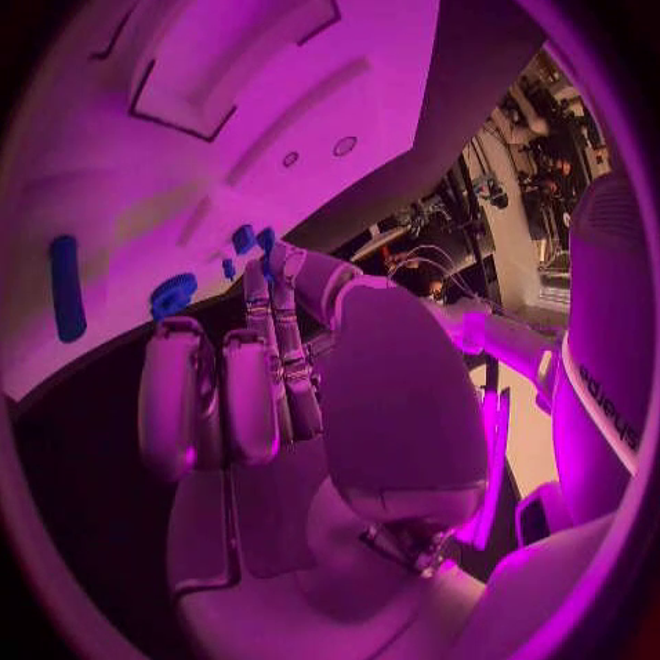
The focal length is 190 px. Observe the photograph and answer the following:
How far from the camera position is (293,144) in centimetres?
10.2

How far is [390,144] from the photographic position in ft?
0.535

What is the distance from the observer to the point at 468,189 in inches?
17.67

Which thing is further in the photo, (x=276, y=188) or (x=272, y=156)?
(x=276, y=188)

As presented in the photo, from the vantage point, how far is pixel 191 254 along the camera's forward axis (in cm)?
15.0

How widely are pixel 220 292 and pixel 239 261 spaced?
0.119 m

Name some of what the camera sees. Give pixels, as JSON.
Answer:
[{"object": "board", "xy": [165, 165]}]

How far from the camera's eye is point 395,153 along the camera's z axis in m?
0.189

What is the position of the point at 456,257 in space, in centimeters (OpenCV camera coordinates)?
(95.0, -43.4, 116.7)

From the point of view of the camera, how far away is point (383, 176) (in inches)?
9.68

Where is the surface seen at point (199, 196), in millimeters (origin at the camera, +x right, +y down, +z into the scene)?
(-92, -76, 98)

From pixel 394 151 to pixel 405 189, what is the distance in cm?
23.5

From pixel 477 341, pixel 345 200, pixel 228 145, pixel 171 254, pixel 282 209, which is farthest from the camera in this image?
pixel 477 341

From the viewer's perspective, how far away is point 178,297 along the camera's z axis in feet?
0.582

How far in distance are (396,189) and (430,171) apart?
8.3 centimetres

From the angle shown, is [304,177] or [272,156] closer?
[272,156]

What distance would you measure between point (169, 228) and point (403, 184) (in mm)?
407

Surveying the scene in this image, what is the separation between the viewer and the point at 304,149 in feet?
0.371
